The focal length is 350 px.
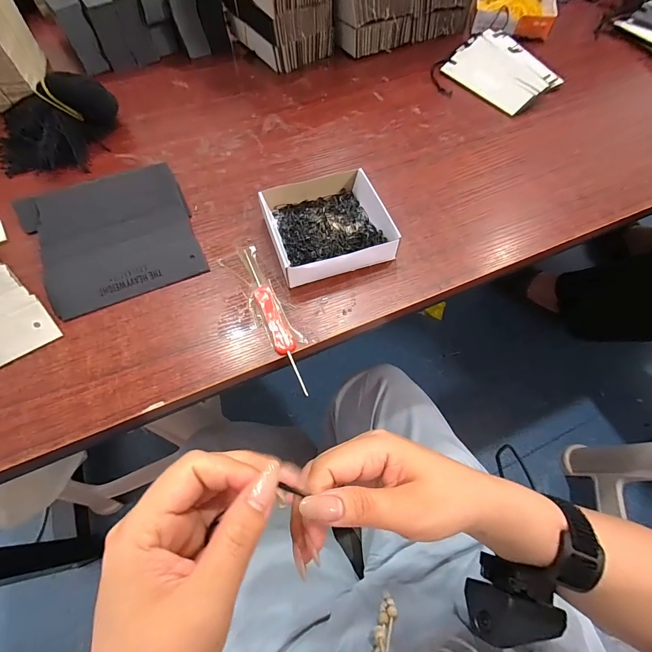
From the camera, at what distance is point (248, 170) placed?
386mm

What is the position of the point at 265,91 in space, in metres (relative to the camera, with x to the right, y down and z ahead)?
(-0.080, -0.311, 0.461)

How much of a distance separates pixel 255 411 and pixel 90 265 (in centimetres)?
64.9

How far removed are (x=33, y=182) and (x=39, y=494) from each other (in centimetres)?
47.7

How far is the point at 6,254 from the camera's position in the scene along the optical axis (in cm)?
33.4

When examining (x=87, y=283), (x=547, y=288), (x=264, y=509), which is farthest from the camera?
(x=547, y=288)

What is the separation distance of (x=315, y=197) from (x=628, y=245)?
4.426ft

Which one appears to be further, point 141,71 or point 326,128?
point 141,71

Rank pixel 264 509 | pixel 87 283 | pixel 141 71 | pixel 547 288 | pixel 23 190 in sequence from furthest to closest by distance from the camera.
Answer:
pixel 547 288, pixel 141 71, pixel 23 190, pixel 87 283, pixel 264 509

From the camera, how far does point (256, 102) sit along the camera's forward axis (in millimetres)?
448

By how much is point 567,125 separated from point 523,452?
821 millimetres

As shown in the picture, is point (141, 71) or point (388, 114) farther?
point (141, 71)

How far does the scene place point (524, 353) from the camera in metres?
1.073

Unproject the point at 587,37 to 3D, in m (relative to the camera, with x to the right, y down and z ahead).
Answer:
(0.396, -0.436, 0.527)

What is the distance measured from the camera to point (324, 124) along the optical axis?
422 mm

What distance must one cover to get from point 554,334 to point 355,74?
0.963 meters

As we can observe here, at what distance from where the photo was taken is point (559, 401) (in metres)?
1.007

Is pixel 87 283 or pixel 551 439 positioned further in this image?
pixel 551 439

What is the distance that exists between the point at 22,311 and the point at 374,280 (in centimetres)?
28.8

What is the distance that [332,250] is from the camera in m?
0.315

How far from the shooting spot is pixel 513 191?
14.37 inches

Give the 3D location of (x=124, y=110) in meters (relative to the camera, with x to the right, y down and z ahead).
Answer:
(-0.253, -0.271, 0.438)

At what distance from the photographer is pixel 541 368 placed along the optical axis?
1.046m
